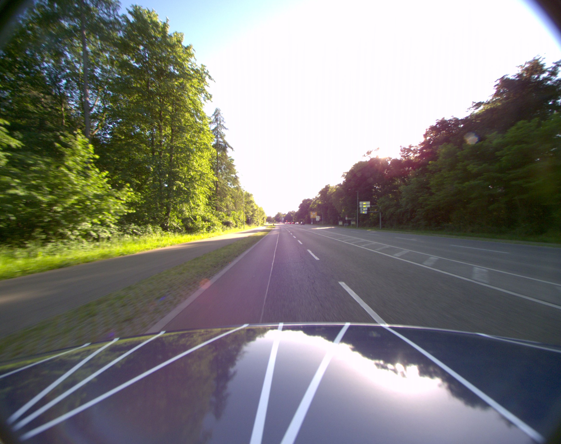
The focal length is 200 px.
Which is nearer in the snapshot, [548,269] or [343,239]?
[548,269]

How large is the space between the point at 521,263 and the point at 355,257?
5.61 meters

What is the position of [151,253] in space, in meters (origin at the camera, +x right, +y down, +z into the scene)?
(-7.34, 1.65, 11.14)

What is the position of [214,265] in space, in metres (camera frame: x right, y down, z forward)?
(-2.69, 1.65, 7.86)

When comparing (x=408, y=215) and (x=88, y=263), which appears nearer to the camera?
(x=88, y=263)

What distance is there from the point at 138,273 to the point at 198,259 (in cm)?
252

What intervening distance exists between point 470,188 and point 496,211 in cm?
590

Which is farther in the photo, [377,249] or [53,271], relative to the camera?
[377,249]

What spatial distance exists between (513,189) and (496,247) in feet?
22.8

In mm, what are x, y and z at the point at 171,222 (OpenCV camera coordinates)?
(-10139, -130, 18170)

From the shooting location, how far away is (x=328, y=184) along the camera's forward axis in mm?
79414

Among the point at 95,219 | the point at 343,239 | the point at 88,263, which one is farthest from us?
the point at 343,239

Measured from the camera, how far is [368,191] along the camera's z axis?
43919 mm

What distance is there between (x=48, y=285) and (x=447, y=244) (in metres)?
18.5

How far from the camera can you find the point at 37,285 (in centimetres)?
550

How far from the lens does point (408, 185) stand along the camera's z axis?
30895 millimetres

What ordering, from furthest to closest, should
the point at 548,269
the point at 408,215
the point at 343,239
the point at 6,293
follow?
1. the point at 408,215
2. the point at 343,239
3. the point at 548,269
4. the point at 6,293

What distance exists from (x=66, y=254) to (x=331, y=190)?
67087 millimetres

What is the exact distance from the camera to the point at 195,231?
21485 millimetres

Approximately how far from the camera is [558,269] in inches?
243

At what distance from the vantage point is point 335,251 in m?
10.8

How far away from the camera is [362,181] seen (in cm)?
4434

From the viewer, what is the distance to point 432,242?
13.8 m
